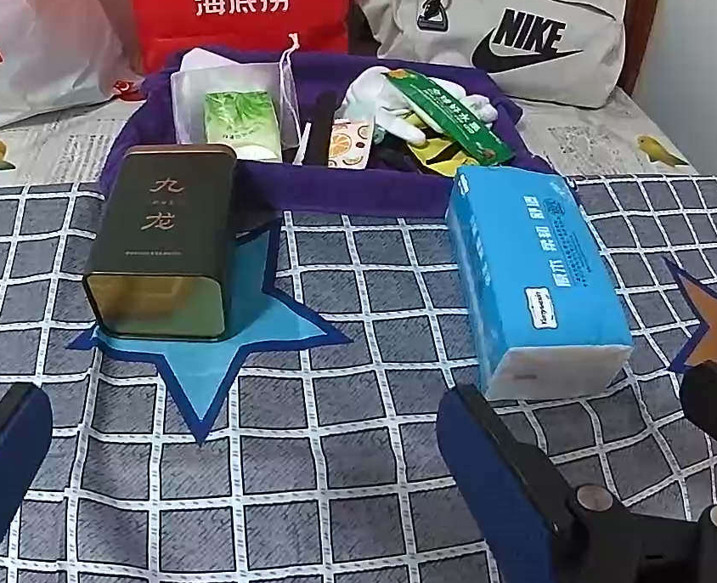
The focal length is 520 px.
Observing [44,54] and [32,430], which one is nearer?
[32,430]

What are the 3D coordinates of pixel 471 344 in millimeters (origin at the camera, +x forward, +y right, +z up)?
(331, 74, -34)

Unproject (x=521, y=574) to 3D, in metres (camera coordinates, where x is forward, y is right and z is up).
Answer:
(0.078, 0.030, -0.048)

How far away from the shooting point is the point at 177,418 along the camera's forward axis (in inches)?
10.62

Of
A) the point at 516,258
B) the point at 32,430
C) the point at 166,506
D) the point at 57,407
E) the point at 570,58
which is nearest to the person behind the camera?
the point at 32,430

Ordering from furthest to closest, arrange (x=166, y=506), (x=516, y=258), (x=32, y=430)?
1. (x=516, y=258)
2. (x=166, y=506)
3. (x=32, y=430)

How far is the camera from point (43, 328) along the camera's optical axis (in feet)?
0.942

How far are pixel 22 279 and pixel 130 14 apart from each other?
1.148ft

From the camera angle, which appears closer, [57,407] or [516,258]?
[57,407]

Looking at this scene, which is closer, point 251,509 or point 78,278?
point 251,509

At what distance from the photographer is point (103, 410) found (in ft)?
0.865

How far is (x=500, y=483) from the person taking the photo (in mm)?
89

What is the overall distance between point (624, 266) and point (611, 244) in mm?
23

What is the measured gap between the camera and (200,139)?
38.7cm

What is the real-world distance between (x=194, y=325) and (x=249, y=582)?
0.151m

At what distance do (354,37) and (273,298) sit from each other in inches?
16.45

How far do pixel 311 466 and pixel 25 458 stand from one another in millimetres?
190

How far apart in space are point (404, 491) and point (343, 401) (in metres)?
0.063

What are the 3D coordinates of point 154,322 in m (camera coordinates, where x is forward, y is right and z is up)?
(0.291, -0.120, -0.020)

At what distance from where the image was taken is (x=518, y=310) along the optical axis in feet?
0.914

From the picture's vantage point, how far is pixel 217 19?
0.465m

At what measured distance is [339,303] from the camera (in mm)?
336

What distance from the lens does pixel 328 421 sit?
0.281 meters
